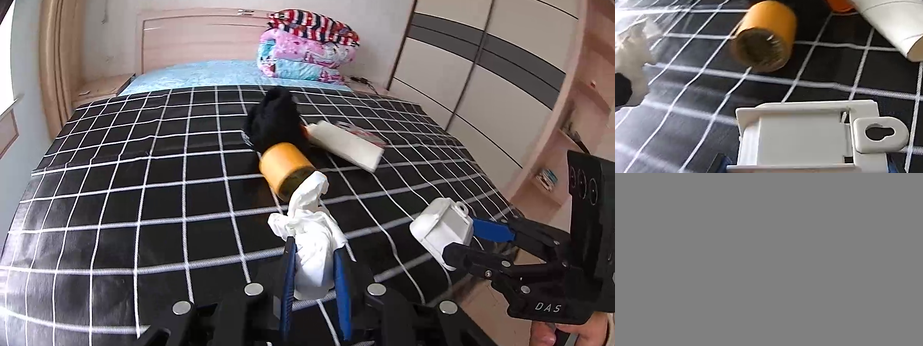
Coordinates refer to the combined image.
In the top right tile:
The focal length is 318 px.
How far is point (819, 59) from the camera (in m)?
0.270
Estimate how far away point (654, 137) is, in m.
0.231
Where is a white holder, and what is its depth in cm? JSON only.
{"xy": [813, 161], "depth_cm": 11.1}
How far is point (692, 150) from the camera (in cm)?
21.7
